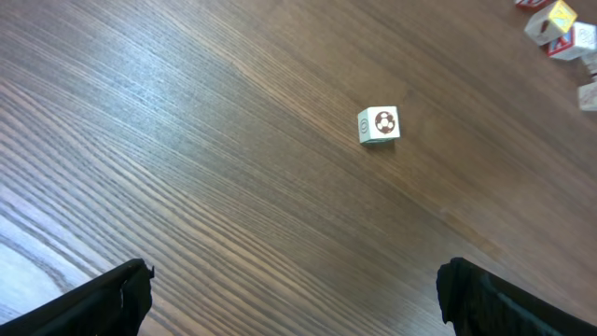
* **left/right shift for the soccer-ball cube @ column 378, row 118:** Right 75mm.
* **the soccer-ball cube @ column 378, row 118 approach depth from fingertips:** 206mm.
